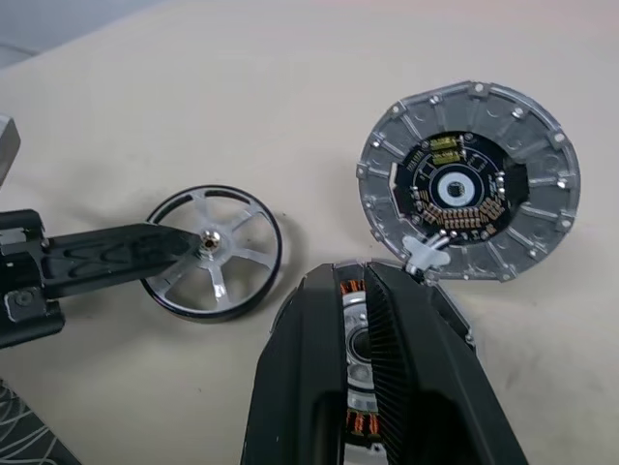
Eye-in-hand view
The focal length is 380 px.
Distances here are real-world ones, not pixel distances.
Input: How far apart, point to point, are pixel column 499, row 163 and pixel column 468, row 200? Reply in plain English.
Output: The 3D distance between pixel column 499, row 163 and pixel column 468, row 200 comes to 2.0 centimetres.
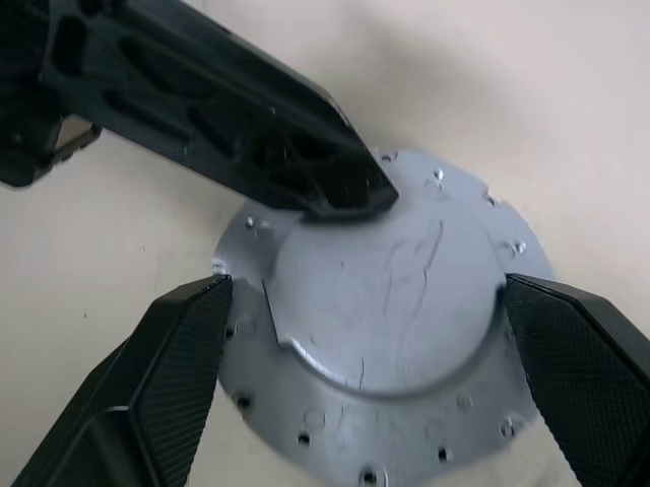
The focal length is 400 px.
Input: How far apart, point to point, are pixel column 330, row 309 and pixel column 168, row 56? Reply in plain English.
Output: The 3D distance between pixel column 330, row 309 and pixel column 168, row 56 comes to 6.3 centimetres.
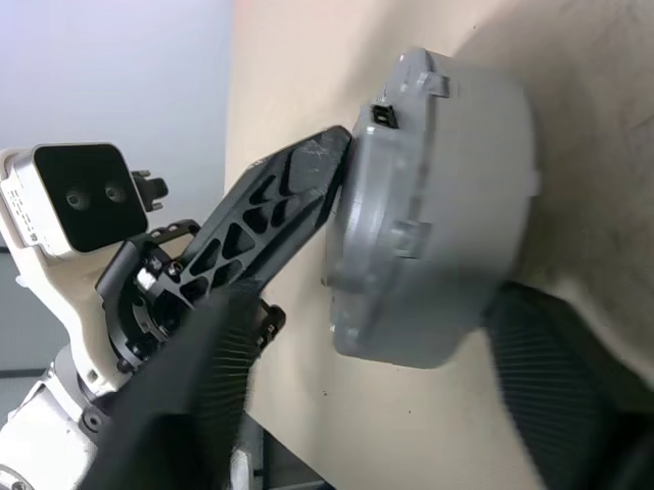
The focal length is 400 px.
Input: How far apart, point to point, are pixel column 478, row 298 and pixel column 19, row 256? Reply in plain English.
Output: The 3D distance between pixel column 478, row 298 and pixel column 19, row 256 comes to 15.4 centimetres.
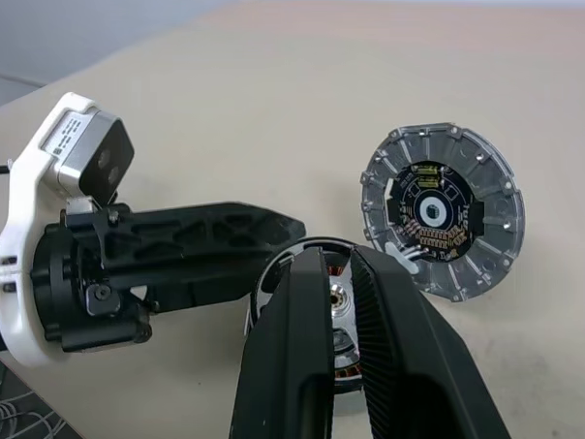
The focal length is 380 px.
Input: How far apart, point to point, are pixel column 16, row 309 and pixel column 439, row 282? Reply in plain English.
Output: The 3D distance between pixel column 16, row 309 and pixel column 439, row 282 comes to 18.8 centimetres.
